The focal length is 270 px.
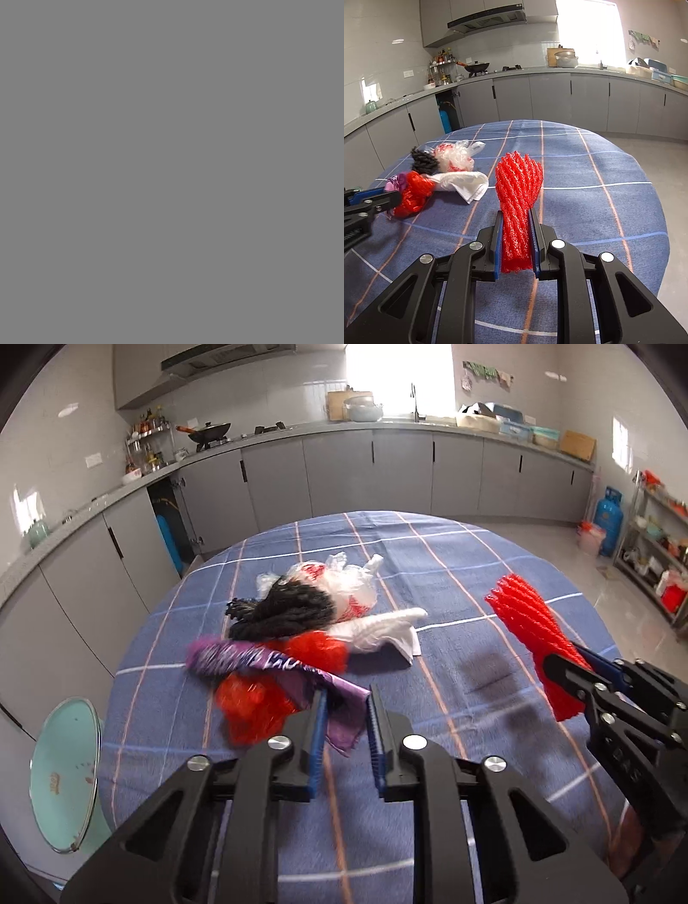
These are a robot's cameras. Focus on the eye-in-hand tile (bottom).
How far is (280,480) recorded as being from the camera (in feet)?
4.78

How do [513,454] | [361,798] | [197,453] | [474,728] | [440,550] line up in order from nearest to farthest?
[361,798]
[474,728]
[440,550]
[197,453]
[513,454]

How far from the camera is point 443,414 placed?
1619mm

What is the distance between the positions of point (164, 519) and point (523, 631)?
6.165 feet

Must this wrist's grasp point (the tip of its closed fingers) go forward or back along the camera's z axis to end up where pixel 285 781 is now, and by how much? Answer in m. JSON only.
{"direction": "back", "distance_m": 0.068}

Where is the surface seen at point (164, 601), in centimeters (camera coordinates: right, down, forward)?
(-25.1, -3.7, 30.8)

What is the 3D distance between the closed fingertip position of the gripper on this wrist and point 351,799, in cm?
7.2

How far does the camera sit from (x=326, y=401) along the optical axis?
1.51 meters

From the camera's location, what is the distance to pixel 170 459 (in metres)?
1.52

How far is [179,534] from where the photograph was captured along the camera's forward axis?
4.908ft

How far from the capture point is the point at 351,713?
4.61 inches

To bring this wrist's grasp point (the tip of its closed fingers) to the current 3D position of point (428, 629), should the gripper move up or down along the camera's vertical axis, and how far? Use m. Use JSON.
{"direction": "up", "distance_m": 0.033}

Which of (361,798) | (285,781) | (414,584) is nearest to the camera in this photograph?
(285,781)

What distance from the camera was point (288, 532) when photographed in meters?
0.41

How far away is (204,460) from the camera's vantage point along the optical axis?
1.24m

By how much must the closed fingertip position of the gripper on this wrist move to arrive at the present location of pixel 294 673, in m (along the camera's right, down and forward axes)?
(-0.026, -0.010, 0.006)

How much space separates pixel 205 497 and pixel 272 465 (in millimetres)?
488

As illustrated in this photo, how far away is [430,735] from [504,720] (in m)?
0.06

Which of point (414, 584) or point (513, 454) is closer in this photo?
point (414, 584)

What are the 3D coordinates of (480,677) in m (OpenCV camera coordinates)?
(0.112, 0.042, 0.196)

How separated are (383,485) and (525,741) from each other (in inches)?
69.50

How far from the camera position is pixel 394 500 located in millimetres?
1665

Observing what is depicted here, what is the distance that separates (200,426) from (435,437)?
179.3cm

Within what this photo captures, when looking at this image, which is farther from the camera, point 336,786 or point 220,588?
point 220,588

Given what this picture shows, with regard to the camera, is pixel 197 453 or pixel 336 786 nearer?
pixel 336 786

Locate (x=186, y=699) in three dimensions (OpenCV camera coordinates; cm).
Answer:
(-13.8, 6.3, 19.6)
